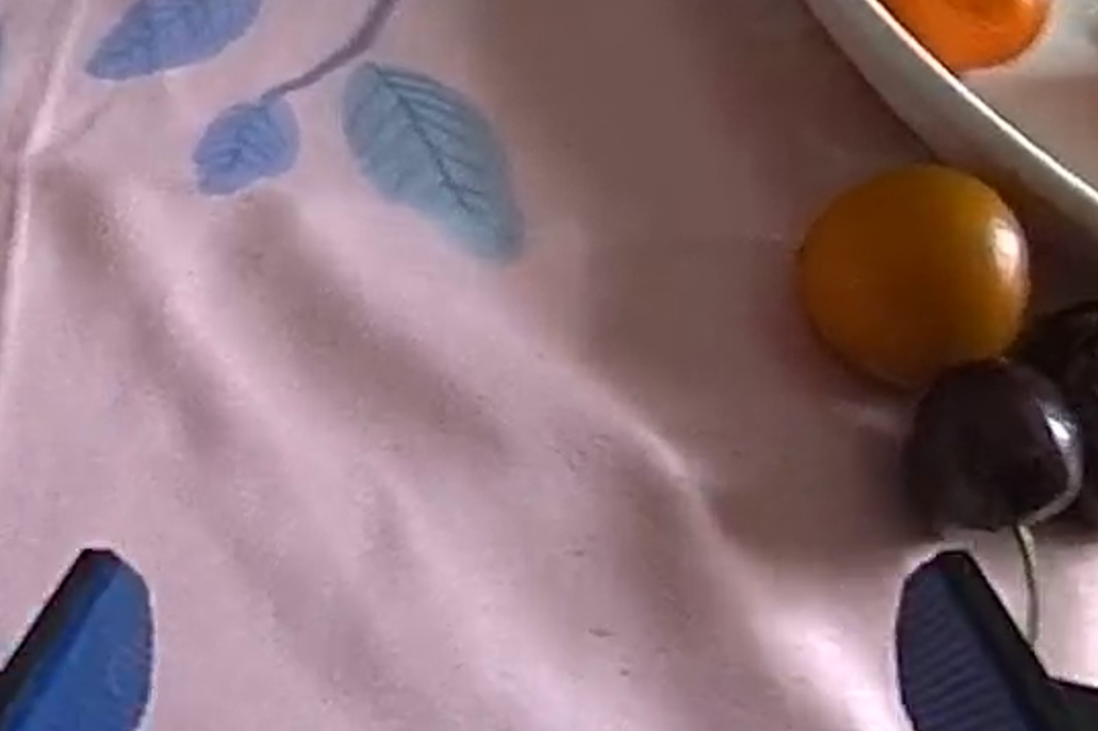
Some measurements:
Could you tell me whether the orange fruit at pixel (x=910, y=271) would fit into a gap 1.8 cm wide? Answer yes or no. No
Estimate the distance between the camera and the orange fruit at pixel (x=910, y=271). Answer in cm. About 18.7 cm
